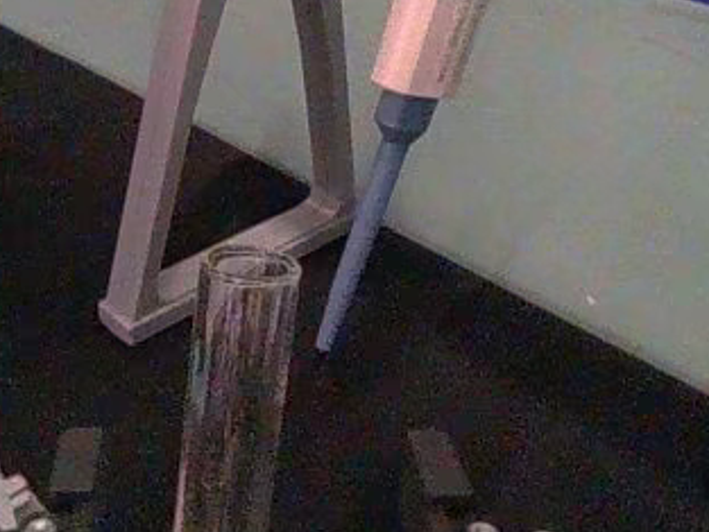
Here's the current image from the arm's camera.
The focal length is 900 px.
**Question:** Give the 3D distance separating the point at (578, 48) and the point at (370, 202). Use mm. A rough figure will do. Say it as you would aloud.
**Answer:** One hundred sixty-five millimetres.

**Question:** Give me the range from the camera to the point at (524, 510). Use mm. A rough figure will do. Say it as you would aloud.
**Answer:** Three hundred sixty millimetres.

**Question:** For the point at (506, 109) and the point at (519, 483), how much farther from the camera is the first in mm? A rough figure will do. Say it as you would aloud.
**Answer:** Seventy-two millimetres.

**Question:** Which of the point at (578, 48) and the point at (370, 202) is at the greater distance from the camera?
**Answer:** The point at (578, 48).

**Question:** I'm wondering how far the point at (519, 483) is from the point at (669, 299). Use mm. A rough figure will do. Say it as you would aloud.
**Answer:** One hundred twenty millimetres.

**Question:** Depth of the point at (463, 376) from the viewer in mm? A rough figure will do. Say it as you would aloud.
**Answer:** Four hundred nineteen millimetres.

